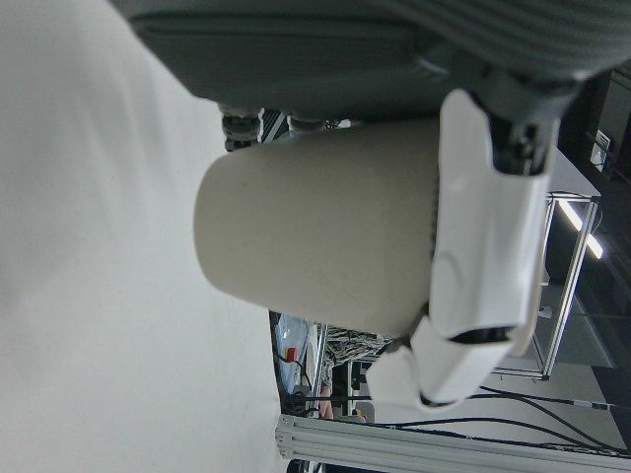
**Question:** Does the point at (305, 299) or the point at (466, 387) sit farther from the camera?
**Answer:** the point at (305, 299)

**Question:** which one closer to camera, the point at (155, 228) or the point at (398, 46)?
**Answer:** the point at (398, 46)

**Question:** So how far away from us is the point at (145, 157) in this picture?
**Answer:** 30.4 cm

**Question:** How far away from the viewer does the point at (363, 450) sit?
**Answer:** 67.5 cm

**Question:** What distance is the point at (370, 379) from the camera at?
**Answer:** 12.0 cm

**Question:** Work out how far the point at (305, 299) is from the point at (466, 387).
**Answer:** 4.5 cm

